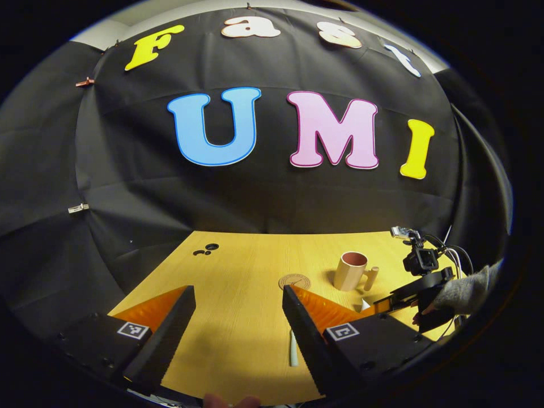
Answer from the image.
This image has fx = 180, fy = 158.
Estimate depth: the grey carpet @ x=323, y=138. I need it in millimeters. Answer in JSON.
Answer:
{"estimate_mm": null}
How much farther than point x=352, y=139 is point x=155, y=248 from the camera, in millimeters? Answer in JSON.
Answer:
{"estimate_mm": 90}
